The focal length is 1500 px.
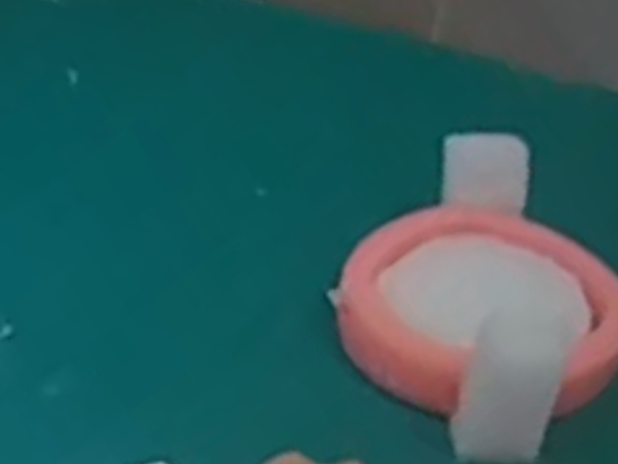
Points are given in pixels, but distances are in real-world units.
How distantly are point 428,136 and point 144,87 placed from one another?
0.14 meters

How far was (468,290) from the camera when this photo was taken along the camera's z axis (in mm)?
555

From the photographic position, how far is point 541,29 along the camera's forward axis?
116.9 centimetres

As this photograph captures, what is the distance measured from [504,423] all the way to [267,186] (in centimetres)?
17.4

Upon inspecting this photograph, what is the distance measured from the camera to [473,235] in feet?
1.92

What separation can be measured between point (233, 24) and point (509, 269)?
0.780ft

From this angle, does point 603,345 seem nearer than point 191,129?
Yes

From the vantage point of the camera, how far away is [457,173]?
0.61 meters

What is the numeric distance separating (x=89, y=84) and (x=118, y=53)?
2.8cm

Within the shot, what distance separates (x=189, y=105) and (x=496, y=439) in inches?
9.29

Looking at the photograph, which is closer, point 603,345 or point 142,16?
point 603,345

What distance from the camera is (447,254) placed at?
57.4cm

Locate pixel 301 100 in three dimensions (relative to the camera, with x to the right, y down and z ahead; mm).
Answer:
(-4, -60, 691)

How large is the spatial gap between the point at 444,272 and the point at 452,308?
0.069ft

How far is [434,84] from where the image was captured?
696mm

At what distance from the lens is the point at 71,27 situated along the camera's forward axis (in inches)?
28.69

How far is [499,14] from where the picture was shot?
46.27 inches

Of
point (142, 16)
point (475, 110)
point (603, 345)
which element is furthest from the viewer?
point (142, 16)

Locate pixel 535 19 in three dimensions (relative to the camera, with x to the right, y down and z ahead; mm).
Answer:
(171, -161, 1165)

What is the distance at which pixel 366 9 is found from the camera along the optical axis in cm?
119.9

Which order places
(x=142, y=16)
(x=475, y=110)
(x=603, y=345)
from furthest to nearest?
(x=142, y=16) → (x=475, y=110) → (x=603, y=345)

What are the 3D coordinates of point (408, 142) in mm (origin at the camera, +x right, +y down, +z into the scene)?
(43, -39, 663)
